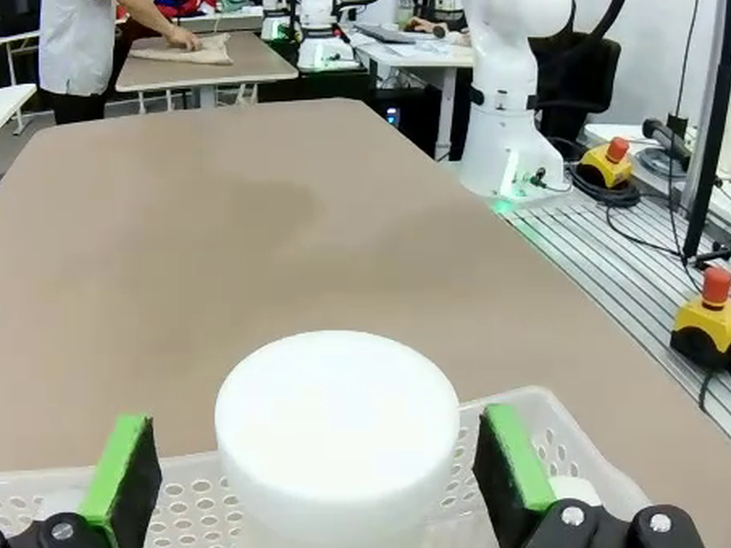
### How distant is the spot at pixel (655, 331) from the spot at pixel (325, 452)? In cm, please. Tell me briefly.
Just about 68 cm.

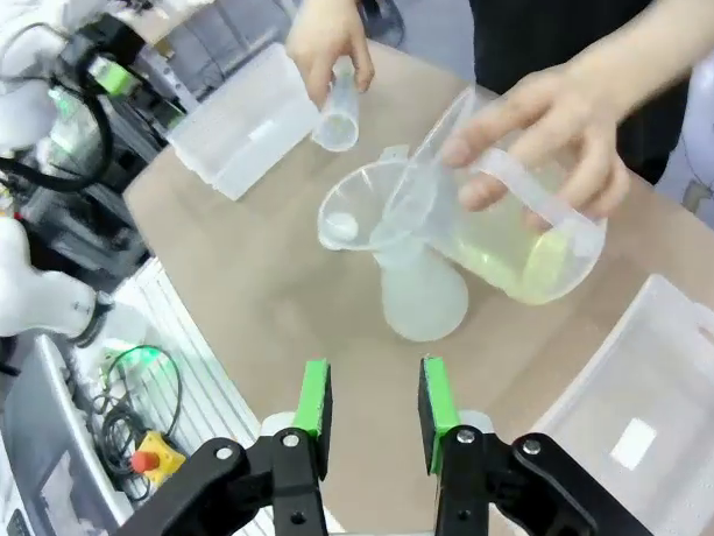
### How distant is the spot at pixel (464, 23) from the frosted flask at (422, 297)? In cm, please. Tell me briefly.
Just about 225 cm.

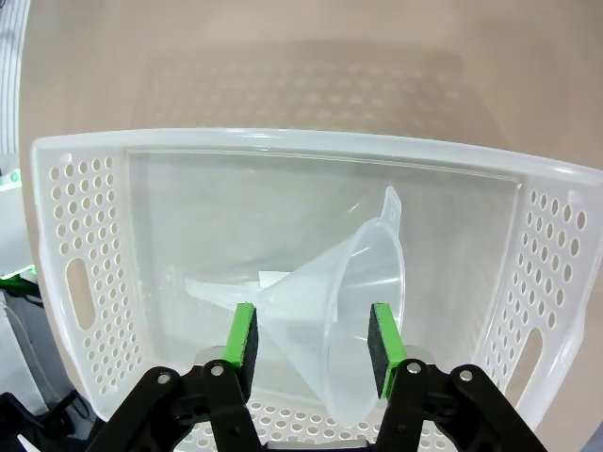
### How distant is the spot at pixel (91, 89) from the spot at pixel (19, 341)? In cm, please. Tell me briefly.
Just about 275 cm.

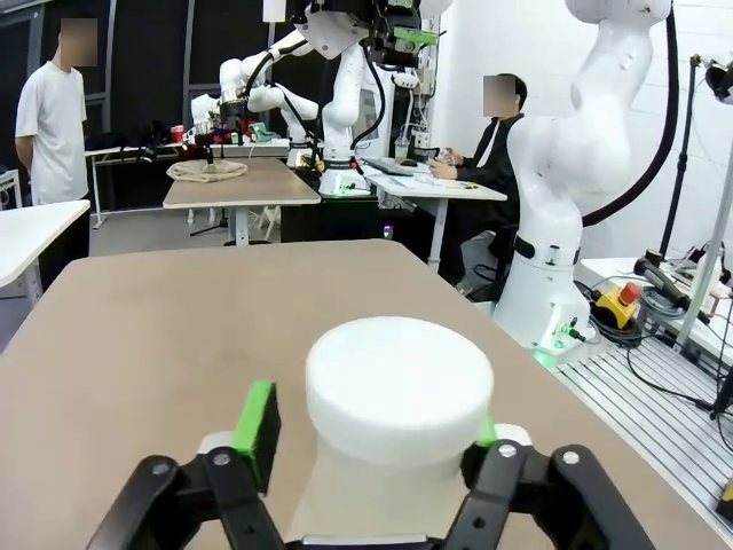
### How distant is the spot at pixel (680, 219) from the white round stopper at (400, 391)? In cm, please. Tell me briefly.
Just about 267 cm.

